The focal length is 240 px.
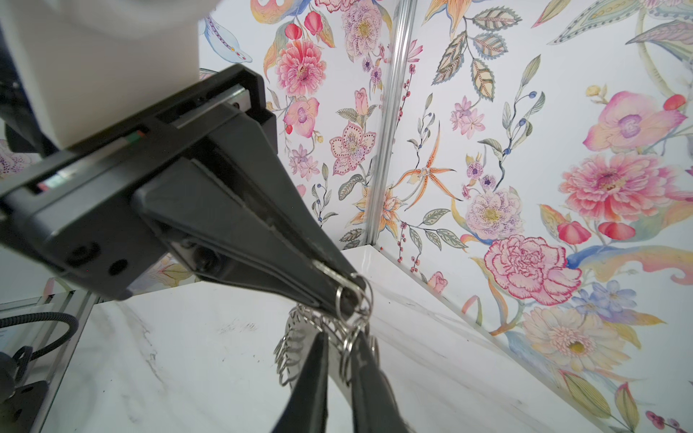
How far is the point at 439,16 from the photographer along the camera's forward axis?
62.1cm

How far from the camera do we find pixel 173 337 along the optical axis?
0.434 m

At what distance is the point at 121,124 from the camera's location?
0.084 metres

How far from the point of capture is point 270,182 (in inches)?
3.60

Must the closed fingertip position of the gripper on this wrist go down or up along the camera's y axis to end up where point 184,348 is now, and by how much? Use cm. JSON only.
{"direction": "down", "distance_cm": 18.2}

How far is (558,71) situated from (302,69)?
52.1 cm

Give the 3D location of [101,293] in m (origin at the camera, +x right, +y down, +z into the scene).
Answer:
(-0.087, 0.031, 0.090)

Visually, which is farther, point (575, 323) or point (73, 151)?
point (575, 323)

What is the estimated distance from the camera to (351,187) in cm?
79.3

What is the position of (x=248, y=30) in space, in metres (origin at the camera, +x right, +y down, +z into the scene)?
(-0.192, -0.350, 0.521)

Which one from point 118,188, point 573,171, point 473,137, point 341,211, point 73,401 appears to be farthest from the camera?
point 341,211

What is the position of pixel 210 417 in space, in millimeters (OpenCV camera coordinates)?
(-174, 273, 333)

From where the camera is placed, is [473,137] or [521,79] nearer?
[521,79]

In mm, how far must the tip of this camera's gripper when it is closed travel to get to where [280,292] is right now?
30

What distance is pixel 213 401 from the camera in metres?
0.351

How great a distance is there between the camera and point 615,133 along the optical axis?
38.5cm

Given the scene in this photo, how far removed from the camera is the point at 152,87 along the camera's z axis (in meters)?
0.086

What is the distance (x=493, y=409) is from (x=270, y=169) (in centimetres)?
51.6

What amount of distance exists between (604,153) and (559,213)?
11.1cm

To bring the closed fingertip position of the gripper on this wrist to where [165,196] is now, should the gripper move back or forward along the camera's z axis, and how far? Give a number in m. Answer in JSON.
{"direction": "back", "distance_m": 0.019}

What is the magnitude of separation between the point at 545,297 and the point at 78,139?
65.9 centimetres

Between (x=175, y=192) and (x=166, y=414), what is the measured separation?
414 mm

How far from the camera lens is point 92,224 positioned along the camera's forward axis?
69mm

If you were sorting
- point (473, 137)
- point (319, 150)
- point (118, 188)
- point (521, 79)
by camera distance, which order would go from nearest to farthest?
1. point (118, 188)
2. point (521, 79)
3. point (473, 137)
4. point (319, 150)

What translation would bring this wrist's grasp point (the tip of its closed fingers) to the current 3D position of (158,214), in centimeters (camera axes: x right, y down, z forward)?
(-5.3, -4.8, -2.1)

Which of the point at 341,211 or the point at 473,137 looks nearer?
the point at 473,137

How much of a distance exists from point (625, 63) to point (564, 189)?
192 mm
